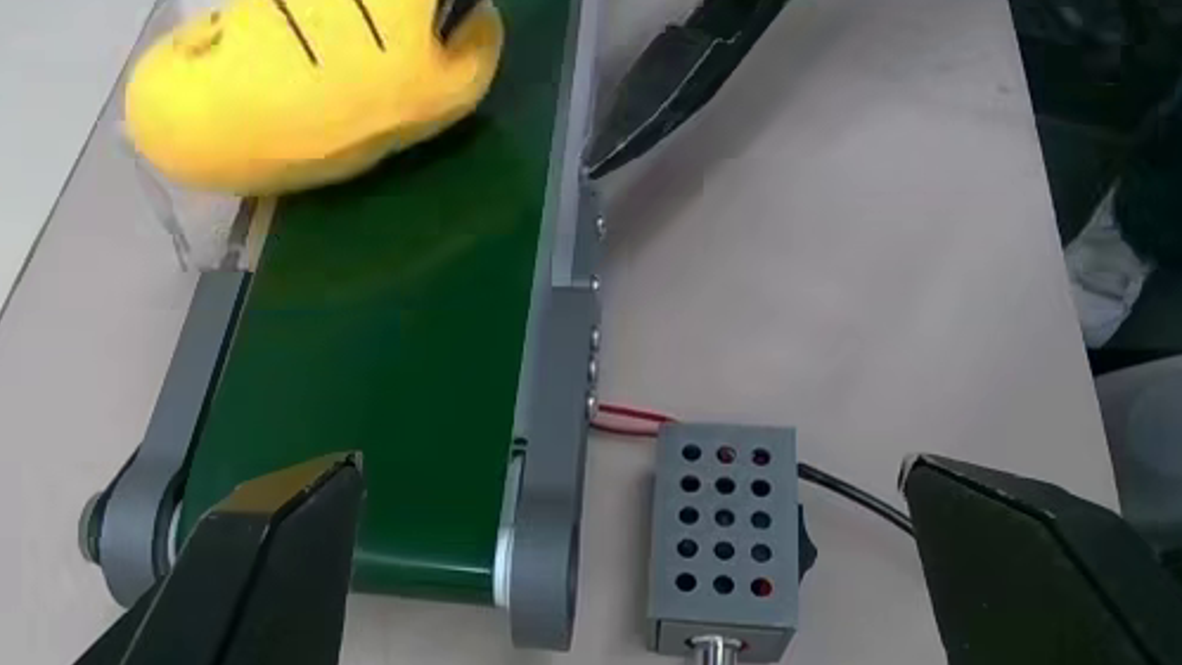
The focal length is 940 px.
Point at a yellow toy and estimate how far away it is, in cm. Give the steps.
Location: (318, 74)
Endpoints: (147, 160), (432, 13)
Span in the image = sqrt((432 - 147)^2 + (160 - 13)^2) = 321 px
True span: about 8.4 cm
Distance = focal length * true span / span in the image = 940 * 8.4 / 321 = 24.6 cm
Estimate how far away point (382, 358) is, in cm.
24.4
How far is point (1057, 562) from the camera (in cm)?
7.4
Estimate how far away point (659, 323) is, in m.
0.318
